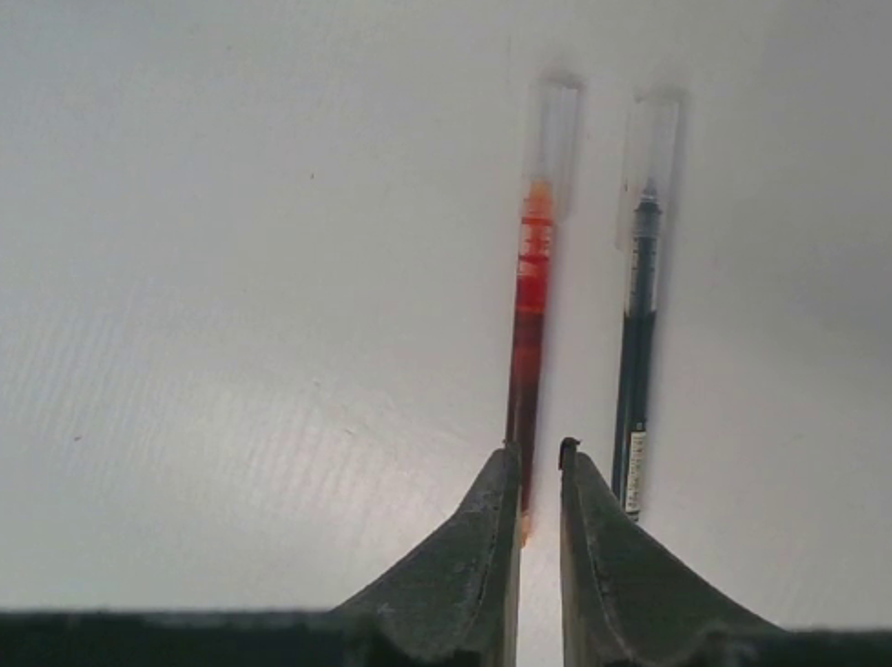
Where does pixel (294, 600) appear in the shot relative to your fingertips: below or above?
Below
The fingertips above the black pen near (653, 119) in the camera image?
No
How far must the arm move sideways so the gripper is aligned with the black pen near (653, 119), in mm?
Right 33 mm
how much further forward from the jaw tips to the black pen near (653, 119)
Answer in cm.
12.7 cm
